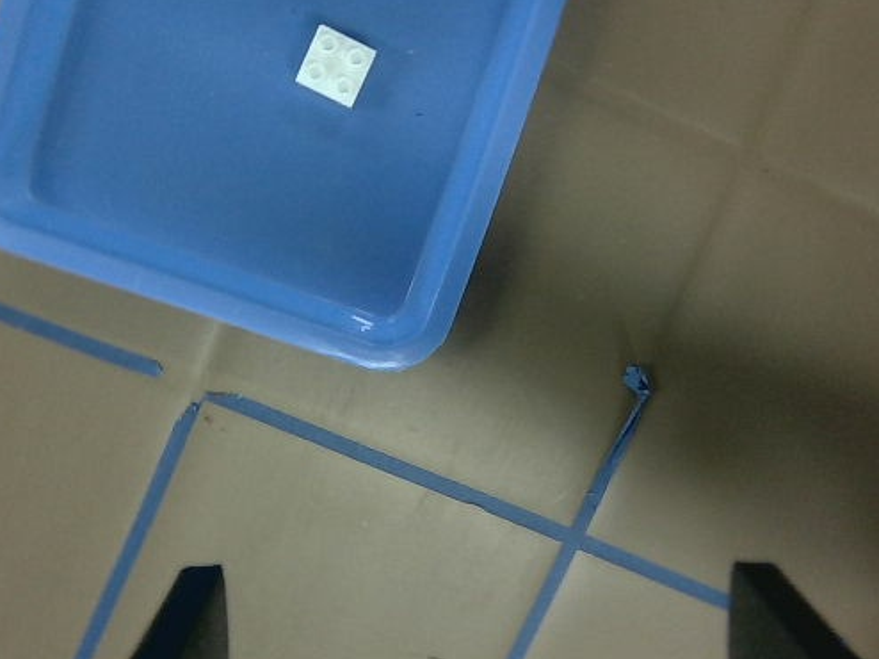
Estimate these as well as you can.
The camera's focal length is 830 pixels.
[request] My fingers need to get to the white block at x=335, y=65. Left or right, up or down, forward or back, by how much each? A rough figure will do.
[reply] left by 6 cm / up by 14 cm / forward by 28 cm
